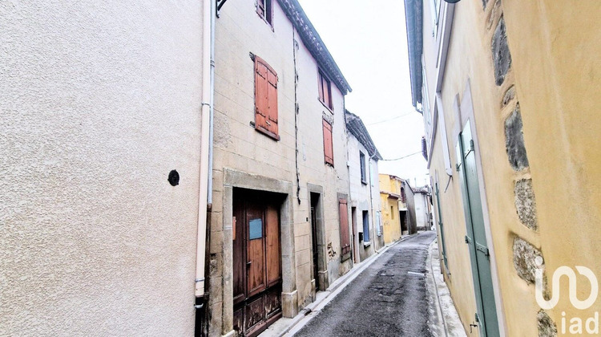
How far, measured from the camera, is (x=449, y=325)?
4285 millimetres

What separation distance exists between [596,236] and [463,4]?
1.81 m

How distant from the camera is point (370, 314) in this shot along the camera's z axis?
215 inches

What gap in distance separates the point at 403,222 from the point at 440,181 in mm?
23630

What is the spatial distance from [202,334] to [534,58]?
3806mm

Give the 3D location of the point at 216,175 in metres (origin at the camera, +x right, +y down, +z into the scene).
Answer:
(-1.14, 0.09, 3.87)

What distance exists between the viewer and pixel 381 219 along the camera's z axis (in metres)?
17.1

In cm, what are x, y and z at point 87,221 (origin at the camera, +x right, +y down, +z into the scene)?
(-165, 41, 220)

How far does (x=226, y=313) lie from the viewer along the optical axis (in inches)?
148

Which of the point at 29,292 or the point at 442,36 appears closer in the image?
the point at 29,292

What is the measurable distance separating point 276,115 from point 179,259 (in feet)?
11.3

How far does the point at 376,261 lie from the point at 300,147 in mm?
7207

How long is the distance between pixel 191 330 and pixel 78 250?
1.59 m

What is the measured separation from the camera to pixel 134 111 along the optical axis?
8.77ft

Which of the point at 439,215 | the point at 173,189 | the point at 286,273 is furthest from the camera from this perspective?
the point at 439,215

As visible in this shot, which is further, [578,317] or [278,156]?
[278,156]

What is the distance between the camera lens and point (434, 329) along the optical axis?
464 cm

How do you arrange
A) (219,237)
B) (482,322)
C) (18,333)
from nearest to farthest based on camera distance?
(18,333) → (482,322) → (219,237)

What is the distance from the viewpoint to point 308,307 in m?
5.90

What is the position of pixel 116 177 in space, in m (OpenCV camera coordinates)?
(-1.59, 0.08, 2.46)

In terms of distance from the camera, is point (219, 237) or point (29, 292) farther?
point (219, 237)

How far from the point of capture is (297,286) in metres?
5.69

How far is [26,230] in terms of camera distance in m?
1.86
